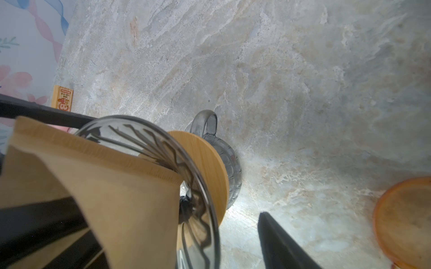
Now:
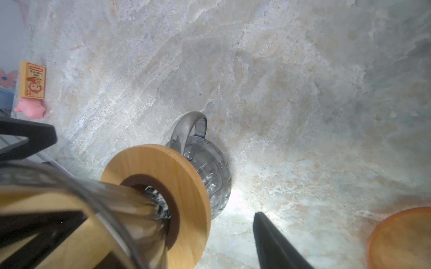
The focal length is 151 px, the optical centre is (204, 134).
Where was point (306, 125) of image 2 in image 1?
[302, 118]
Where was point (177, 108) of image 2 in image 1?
[189, 114]
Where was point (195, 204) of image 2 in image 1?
[216, 172]
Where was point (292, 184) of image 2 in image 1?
[297, 171]
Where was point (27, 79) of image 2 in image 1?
[58, 99]
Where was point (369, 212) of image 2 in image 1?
[369, 191]
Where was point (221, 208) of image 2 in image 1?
[234, 198]
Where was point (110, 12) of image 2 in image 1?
[131, 43]
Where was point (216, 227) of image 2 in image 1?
[230, 221]
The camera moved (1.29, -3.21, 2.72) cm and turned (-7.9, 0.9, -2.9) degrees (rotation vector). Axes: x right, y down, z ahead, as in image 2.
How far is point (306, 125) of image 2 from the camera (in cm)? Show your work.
Same point in image 1: (302, 118)
Lens distortion: small
Corrected for the turn = (302, 118) rotated by (7.9, -0.9, 2.9) degrees = (302, 102)
Parallax in y = 102 − 125 = -23 px
Pixels from centre = 102 − 134 = -32 px
Depth = (focal length × move down − pixels from centre × move ahead) / parallax = (151 × (-3.21) − (-32) × 2.72) / (-23) = (-484.71 − (-87.04)) / (-23) = -397.67 / (-23) = 17.3 cm
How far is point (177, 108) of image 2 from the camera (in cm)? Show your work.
Same point in image 1: (189, 114)
Lens distortion: small
Corrected for the turn = (189, 114) rotated by (7.9, -0.9, 2.9) degrees = (188, 91)
Parallax in y = 91 − 108 = -17 px
Pixels from centre = 91 − 134 = -43 px
Depth = (focal length × move down − pixels from centre × move ahead) / parallax = (151 × (-3.21) − (-43) × 2.72) / (-17) = (-484.71 − (-116.96)) / (-17) = -367.75 / (-17) = 21.6 cm
